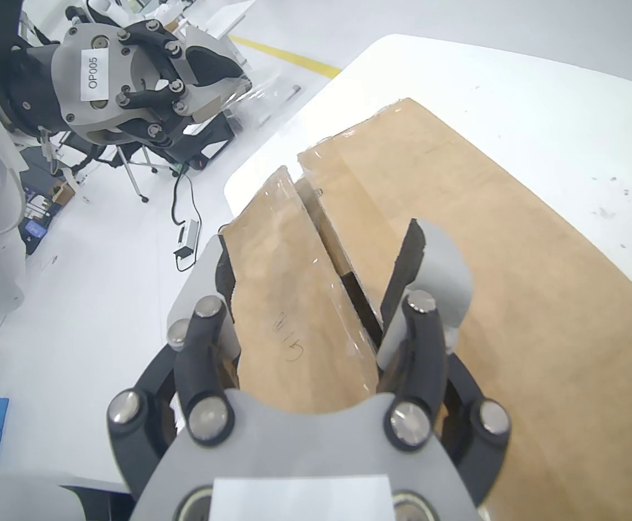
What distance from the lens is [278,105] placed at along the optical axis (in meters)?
2.05

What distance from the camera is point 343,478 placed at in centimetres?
5.1

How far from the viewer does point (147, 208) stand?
2373mm

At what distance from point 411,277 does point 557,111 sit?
437 millimetres

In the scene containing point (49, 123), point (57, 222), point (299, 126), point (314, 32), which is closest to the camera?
point (49, 123)

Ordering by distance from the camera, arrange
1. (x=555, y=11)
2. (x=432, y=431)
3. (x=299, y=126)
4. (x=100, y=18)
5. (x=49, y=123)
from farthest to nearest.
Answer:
(x=100, y=18) → (x=555, y=11) → (x=299, y=126) → (x=49, y=123) → (x=432, y=431)

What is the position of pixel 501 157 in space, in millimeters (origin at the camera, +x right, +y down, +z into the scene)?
(254, -140, 346)

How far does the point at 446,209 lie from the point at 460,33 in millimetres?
1867

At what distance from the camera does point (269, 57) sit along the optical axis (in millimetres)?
2617

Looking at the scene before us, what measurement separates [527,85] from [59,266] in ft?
13.60

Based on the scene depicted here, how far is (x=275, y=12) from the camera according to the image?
322.4 centimetres

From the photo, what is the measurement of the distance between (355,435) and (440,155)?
0.16m

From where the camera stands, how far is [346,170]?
17.8 centimetres

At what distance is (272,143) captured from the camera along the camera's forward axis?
67.6cm

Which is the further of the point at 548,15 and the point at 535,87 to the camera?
the point at 548,15

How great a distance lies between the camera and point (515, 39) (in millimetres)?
1118

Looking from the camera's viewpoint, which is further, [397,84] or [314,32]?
[314,32]

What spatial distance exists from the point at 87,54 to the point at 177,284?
67.19 inches

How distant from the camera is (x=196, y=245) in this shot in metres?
1.75

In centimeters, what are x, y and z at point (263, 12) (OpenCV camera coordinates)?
(-79.1, -365.5, 352.1)

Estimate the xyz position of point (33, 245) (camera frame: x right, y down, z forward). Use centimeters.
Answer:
(-427.3, -19.9, 373.7)

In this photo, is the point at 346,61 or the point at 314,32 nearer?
the point at 346,61

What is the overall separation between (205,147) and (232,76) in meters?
2.28
